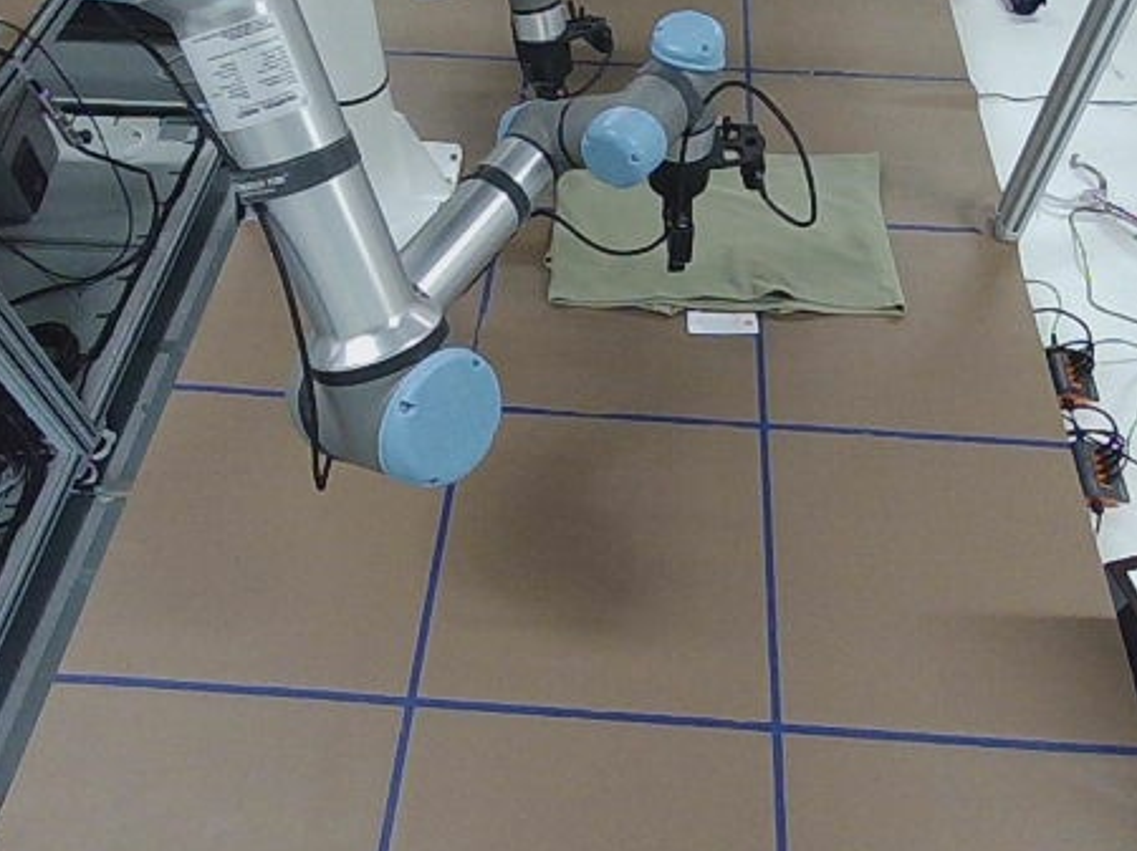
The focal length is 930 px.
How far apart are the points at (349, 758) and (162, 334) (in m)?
1.759
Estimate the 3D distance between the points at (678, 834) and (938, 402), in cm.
67.1
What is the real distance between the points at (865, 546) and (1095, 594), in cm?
26.8
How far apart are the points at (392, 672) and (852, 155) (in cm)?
111.0
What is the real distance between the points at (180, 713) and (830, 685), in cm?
71.1
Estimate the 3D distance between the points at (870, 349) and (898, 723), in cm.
53.3
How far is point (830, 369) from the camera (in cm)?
129.4
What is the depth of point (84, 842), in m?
0.936
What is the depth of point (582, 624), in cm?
106.8
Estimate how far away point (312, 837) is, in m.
0.942
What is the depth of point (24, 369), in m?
1.888
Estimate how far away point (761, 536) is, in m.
1.142
